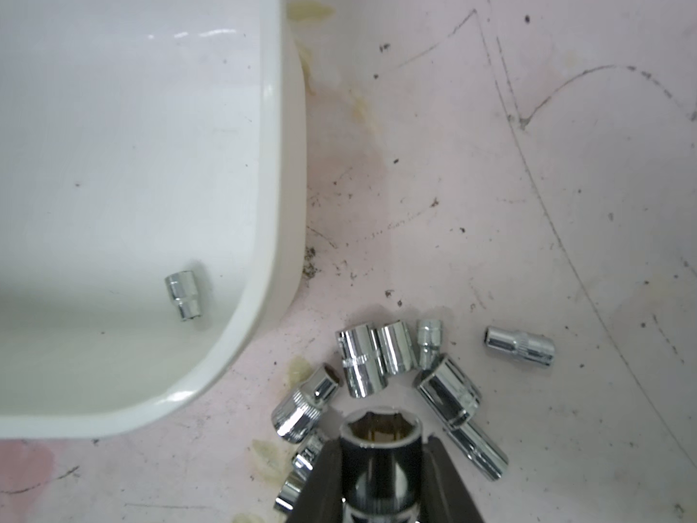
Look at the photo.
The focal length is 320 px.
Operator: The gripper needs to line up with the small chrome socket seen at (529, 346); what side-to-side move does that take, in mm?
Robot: right 59 mm
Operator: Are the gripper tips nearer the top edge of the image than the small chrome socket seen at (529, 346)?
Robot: no
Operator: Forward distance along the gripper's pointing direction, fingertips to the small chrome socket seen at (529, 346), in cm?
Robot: around 4.1 cm
